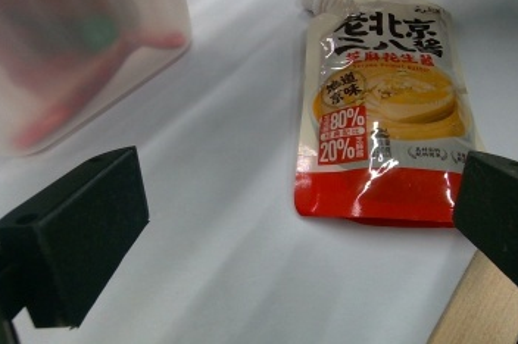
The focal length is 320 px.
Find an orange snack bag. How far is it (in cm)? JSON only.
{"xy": [387, 131], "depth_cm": 14.3}
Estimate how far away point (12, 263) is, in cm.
5.6
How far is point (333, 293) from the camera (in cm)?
13.0
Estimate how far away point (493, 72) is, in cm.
18.7
